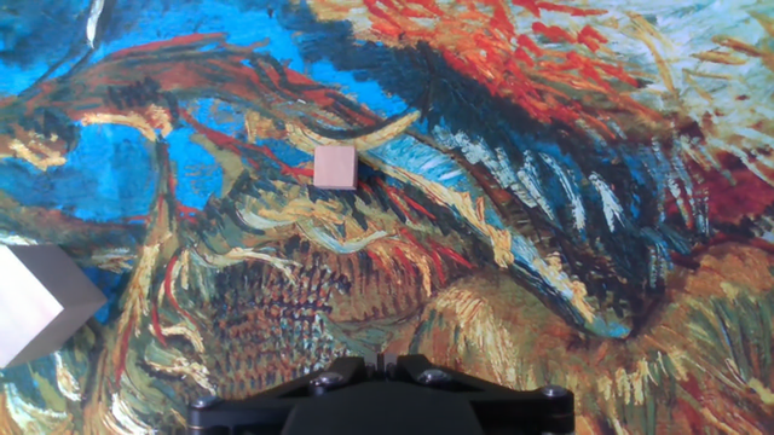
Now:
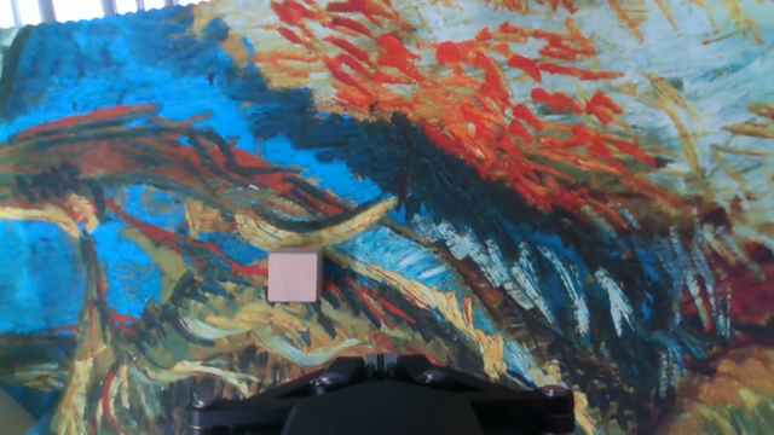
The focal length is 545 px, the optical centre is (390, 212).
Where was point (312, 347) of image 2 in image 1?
[347, 237]
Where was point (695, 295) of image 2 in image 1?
[677, 196]
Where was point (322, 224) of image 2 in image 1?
[357, 132]
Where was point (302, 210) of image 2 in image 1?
[341, 121]
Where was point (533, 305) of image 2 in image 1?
[536, 203]
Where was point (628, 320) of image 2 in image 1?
[619, 218]
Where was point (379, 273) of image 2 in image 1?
[404, 175]
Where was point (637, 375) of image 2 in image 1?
[630, 267]
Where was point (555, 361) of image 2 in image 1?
[556, 254]
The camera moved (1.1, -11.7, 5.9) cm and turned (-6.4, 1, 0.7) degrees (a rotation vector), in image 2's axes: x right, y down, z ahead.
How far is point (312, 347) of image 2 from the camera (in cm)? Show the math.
Same point in image 1: (347, 237)
Lens distortion: small
Corrected for the turn = (347, 237) rotated by (6.4, -1, -0.7) degrees = (337, 177)
Parallax in y = 177 − 347 = -170 px
Pixels from centre = 177 − 212 = -35 px
Depth = (focal length × move down − pixels from centre × move ahead) ÷ parallax = (545 × (-11.7) − (-35) × 5.9) ÷ (-170) = (-6376.5 − (-206.5)) ÷ (-170) = -6170 ÷ (-170) = 36.3 cm
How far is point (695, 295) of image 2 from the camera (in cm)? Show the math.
Same point in image 1: (677, 196)
Lens distortion: small
Corrected for the turn = (677, 196) rotated by (6.4, -1, -0.7) degrees = (667, 132)
Parallax in y = 132 − 295 = -163 px
Pixels from centre = 132 − 212 = -80 px
Depth = (focal length × move down − pixels from centre × move ahead) ÷ parallax = (545 × (-11.7) − (-80) × 5.9) ÷ (-163) = (-6376.5 − (-472)) ÷ (-163) = -5904.5 ÷ (-163) = 36.2 cm
